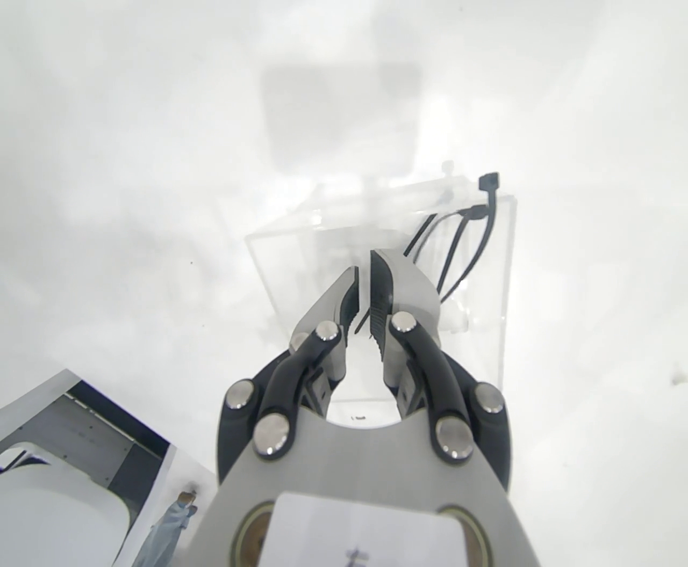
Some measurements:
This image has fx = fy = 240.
Need to know if the surface at 438,13 is further from the camera than the surface at 542,437. No.
Of the surface at 597,322 and the surface at 608,133, which has the smaller depth? Use a full sentence. From the camera's viewpoint, the closer of the surface at 597,322 and the surface at 608,133 is the surface at 608,133.
How far away does the surface at 477,190 sit from the point where this was shot? Use a full sentence. In camera coordinates, the surface at 477,190 has a depth of 11.0 centimeters.
Estimate depth: the surface at 374,359. Use a full sentence. The range from the camera to the surface at 374,359 is 16.4 centimeters.
